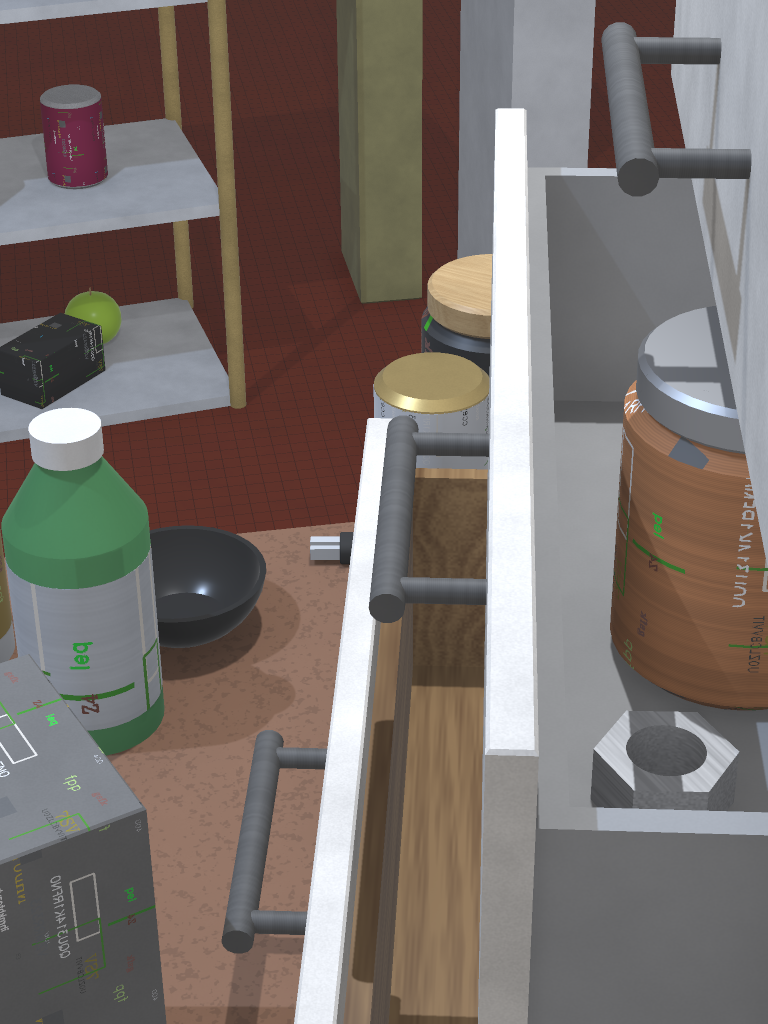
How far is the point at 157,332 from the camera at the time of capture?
2705 millimetres

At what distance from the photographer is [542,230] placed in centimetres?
74.1

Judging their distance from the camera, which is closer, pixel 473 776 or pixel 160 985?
pixel 160 985

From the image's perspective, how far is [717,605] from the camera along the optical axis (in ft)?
2.076

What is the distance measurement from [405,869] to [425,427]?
19.9 cm

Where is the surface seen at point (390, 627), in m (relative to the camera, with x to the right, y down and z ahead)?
(0.002, 0.044, 0.769)

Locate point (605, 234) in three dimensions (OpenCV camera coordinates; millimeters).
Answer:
(88, -111, 797)

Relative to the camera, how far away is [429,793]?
840 millimetres

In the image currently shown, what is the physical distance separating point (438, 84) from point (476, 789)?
284.1 cm

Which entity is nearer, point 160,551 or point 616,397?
point 616,397

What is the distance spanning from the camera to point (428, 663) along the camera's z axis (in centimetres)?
91.5

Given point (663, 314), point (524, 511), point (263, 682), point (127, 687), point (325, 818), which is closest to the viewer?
point (524, 511)

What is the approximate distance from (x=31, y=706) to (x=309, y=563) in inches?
14.87

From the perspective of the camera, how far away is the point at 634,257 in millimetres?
802

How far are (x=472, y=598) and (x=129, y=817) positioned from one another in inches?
4.83

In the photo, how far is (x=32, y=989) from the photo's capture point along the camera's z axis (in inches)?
24.11

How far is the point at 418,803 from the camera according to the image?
0.835 m
